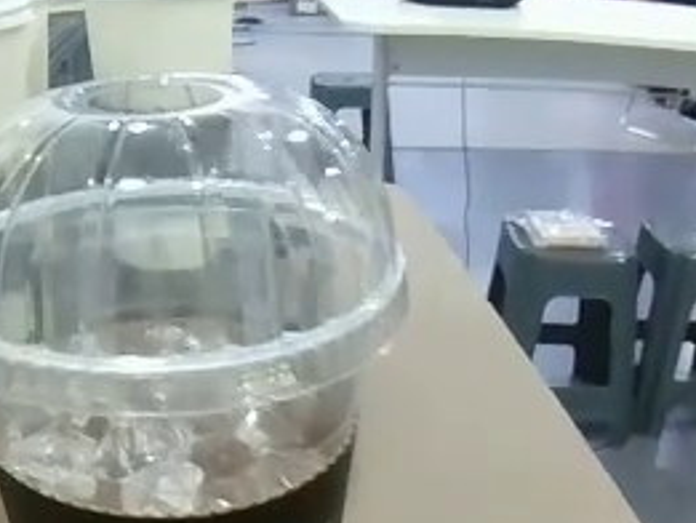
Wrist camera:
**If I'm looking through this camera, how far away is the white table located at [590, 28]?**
approximately 174.6 cm

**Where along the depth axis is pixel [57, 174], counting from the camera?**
approximately 16.0 cm

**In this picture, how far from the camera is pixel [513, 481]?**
approximately 37.0 cm

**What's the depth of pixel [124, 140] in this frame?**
approximately 16.2 cm

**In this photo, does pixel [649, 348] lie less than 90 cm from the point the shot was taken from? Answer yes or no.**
no

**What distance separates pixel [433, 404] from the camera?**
approximately 42.3 cm

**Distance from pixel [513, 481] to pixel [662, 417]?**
approximately 180.6 cm

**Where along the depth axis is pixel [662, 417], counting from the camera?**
approximately 204.3 cm

